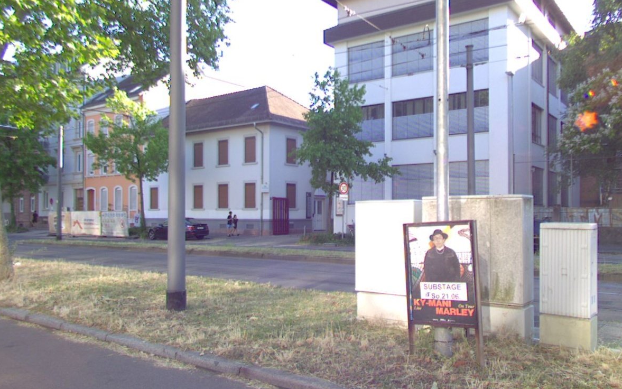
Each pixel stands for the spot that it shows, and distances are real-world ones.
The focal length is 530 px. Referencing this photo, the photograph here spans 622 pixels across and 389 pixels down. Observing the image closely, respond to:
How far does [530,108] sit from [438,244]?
28913 mm

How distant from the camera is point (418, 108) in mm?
30731

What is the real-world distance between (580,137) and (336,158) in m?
11.4

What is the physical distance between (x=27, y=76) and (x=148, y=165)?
3180 centimetres

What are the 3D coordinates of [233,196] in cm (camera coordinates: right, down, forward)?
(-569, 14, 3921)

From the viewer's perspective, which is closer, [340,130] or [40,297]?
[40,297]

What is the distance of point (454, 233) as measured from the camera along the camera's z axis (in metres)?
4.41

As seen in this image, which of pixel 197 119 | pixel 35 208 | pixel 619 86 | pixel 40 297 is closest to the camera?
pixel 40 297

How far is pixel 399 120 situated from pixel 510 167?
23.2 ft

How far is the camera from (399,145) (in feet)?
101

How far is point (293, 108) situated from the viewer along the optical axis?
1721 inches

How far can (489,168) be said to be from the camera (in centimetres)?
2748

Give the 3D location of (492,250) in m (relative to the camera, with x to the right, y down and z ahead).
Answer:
(1.63, 0.49, 4.66)

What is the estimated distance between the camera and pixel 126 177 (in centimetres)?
4108

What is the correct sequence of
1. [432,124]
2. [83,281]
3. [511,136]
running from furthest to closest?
1. [432,124]
2. [511,136]
3. [83,281]

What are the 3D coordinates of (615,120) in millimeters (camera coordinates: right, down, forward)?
(12726, -3009, 21520)

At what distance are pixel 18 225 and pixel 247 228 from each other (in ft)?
117

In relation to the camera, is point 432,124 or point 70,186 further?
point 70,186

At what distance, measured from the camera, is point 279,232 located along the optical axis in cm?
3764

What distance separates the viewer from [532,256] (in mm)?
5182

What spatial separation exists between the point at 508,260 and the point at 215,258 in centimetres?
1593

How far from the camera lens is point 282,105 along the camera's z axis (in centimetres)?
4260

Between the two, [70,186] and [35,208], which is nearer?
[70,186]
